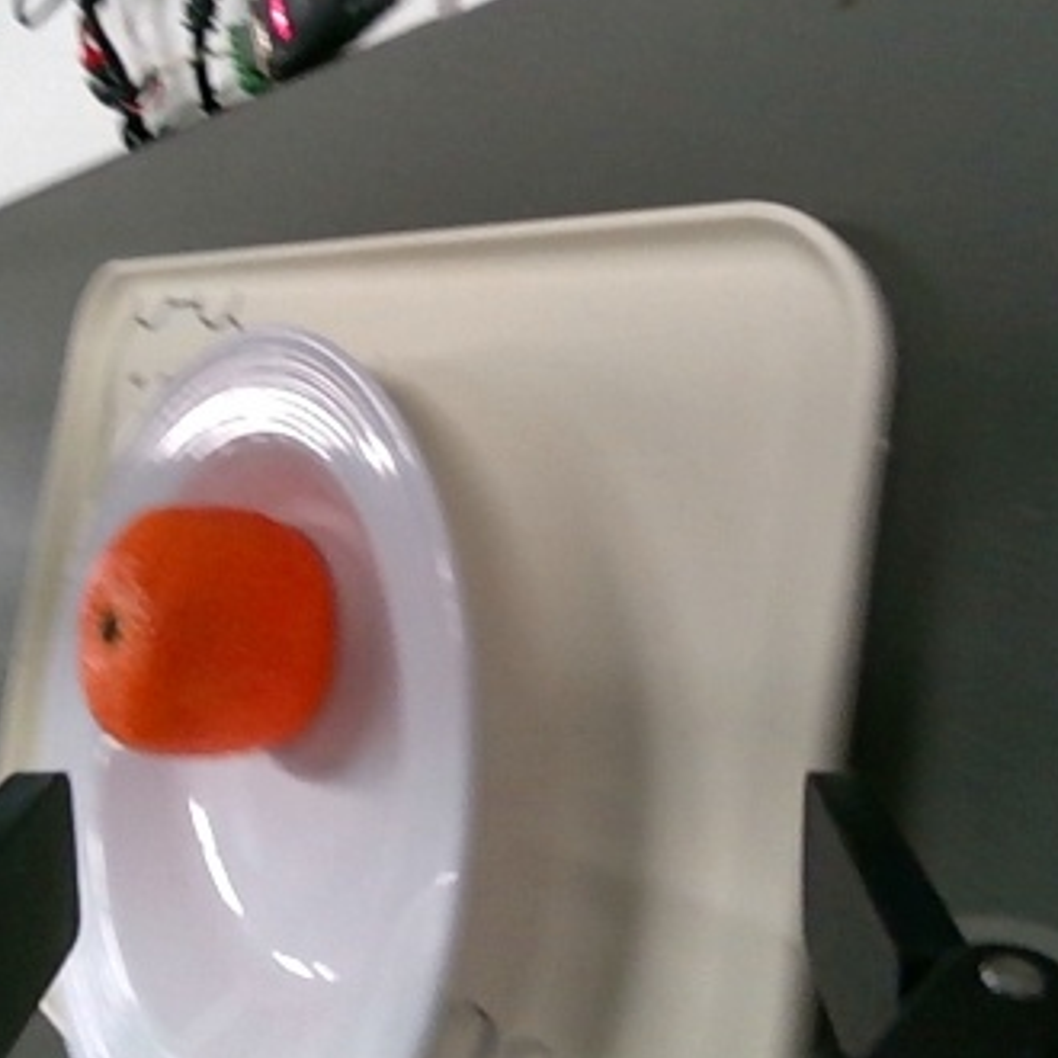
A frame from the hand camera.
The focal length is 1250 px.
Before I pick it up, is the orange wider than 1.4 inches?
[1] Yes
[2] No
1
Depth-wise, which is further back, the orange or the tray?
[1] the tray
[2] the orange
2
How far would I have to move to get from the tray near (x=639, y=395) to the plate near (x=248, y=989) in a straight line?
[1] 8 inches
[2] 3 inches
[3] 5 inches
1
